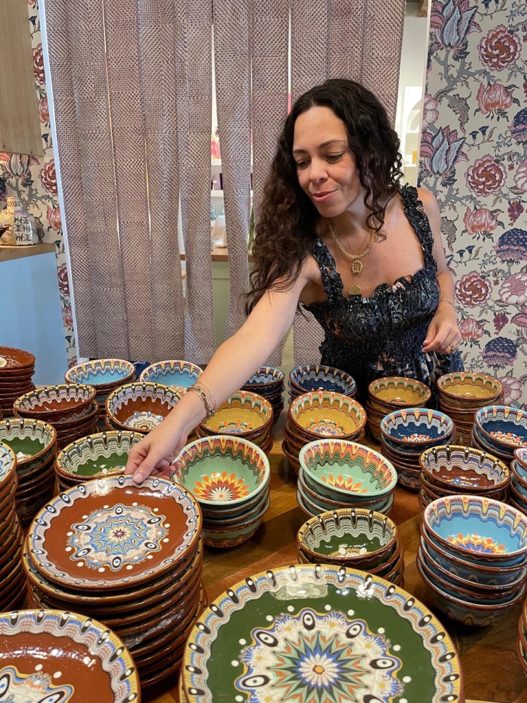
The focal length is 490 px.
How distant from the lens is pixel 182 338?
3.31 metres

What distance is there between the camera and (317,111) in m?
1.34

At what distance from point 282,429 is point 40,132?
107 inches

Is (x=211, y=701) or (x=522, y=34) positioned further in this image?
(x=522, y=34)

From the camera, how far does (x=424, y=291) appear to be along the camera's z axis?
1608mm

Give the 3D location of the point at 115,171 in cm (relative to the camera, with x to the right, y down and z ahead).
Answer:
(-92, -112, 306)

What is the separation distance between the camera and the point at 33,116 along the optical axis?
9.93ft

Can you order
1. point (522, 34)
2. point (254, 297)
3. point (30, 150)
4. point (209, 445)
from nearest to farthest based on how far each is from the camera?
point (209, 445), point (254, 297), point (522, 34), point (30, 150)

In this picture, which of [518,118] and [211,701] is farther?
[518,118]

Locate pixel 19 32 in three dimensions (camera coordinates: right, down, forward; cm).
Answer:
(-142, -186, 286)

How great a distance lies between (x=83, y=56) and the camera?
2836 mm

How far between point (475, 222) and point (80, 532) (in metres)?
2.78

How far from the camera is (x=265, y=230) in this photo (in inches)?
60.7

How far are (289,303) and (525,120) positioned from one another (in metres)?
2.18

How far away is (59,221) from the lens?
3.25 meters

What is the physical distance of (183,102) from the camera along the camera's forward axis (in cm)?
280

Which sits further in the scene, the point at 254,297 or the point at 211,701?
the point at 254,297

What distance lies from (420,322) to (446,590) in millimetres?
1084

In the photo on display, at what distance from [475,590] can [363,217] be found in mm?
1174

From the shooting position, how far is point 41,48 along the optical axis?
2932 mm

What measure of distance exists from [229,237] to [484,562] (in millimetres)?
2557

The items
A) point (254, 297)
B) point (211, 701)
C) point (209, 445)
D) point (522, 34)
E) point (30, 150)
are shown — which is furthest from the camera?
point (30, 150)

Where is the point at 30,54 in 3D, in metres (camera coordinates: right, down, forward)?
(-1.40, -1.78, 2.94)
